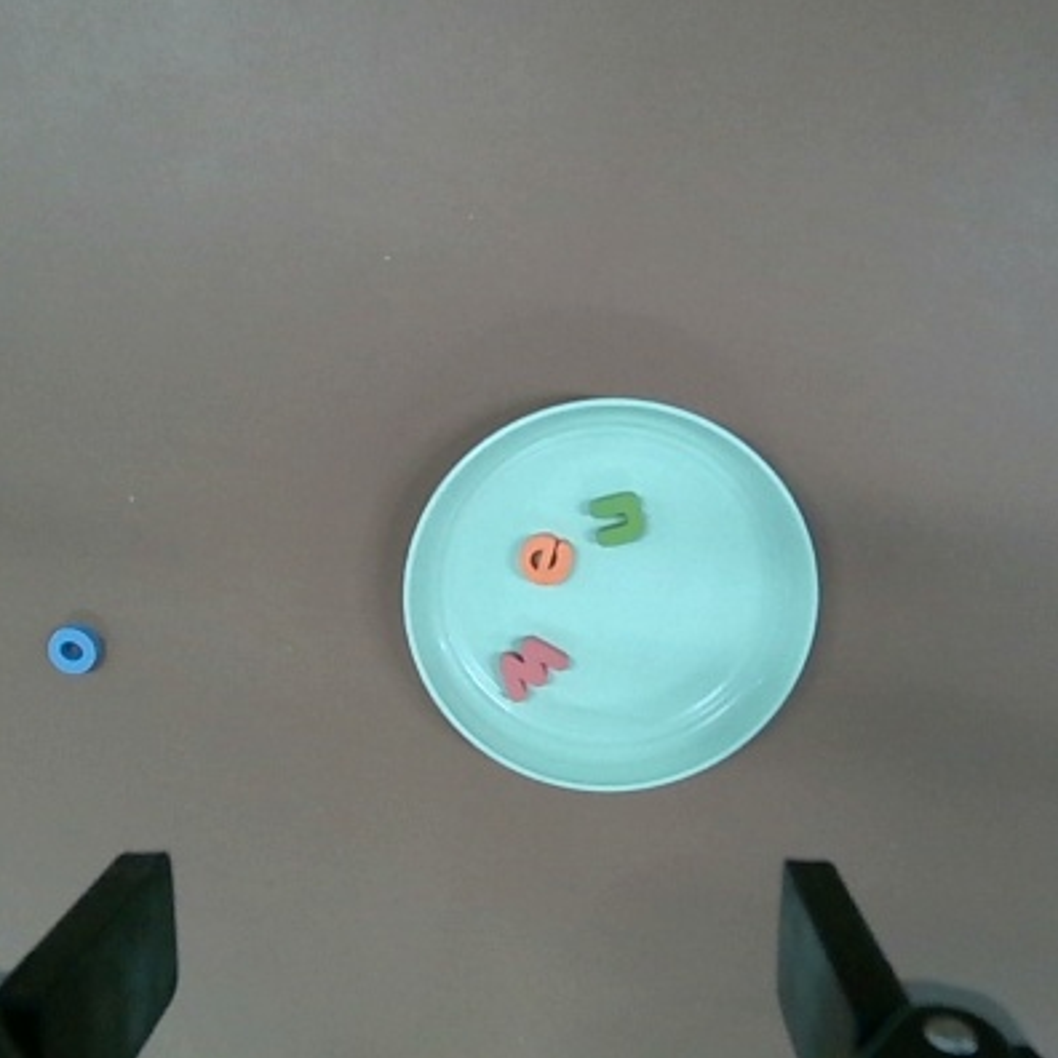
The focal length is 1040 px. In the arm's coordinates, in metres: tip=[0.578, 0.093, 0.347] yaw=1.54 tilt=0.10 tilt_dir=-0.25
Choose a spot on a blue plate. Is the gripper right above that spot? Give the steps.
Blue plate: at (682, 623)
Spot straight below the gripper: (540, 475)
Gap right in the image ≈ 0.070 m
Gap up in the image ≈ -0.077 m
Image right, in the arm's axes = (cos(yaw), sin(yaw)) = (cos(1.54), sin(1.54)) = (0.031, 1.000)
Image up, in the arm's axes = (-sin(yaw), cos(yaw)) = (-1.000, 0.031)
Move = gap right × image right + gap up × image up = 0.070 × (0.031, 1.000) + (-0.077) × (-1.000, 0.031) = (0.079, 0.068) m
New position = tip + move = (0.578, 0.093) + (0.079, 0.068) = (0.657, 0.161) m
Distance to move = √(0.079² + 0.068²) = 0.104 m
Lined up (within 0.02 m)? 0.104 ≥ 0.02, so no
